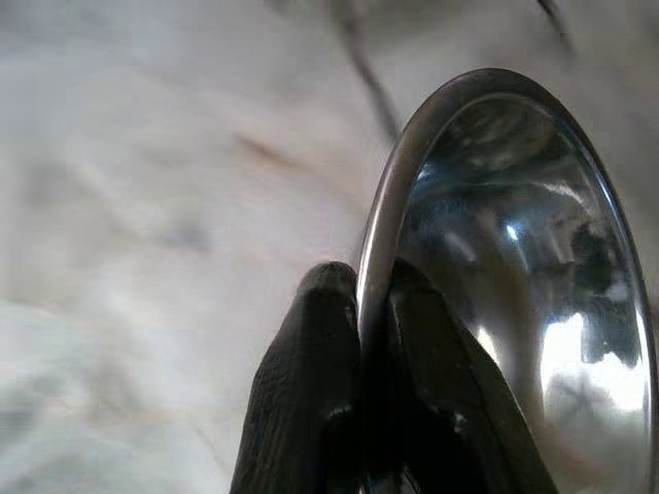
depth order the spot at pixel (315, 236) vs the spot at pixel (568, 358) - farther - the spot at pixel (315, 236)
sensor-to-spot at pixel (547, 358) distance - 17.4 centimetres
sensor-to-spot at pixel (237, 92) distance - 97.8 centimetres
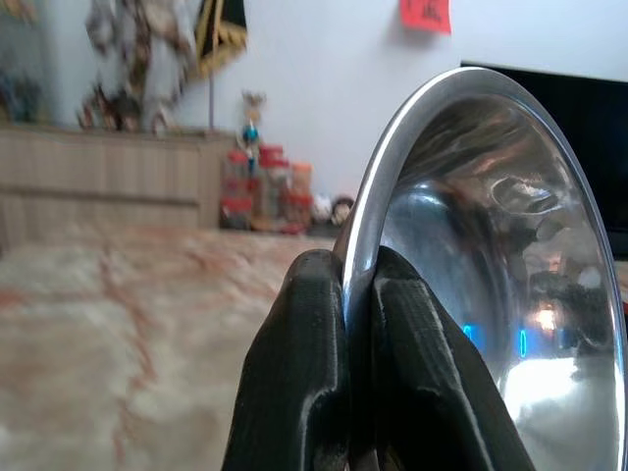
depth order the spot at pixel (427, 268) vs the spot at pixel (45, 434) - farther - the spot at pixel (45, 434)
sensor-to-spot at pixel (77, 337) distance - 42.9 centimetres
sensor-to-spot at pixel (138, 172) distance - 109.2 centimetres
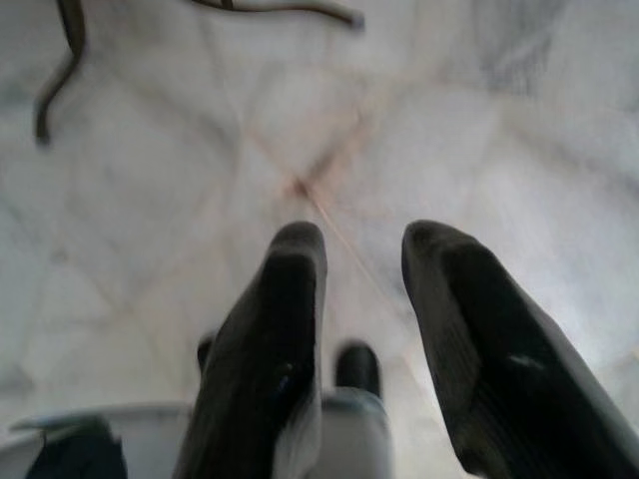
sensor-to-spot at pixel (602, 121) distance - 63.8 centimetres
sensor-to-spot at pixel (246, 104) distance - 74.5 centimetres
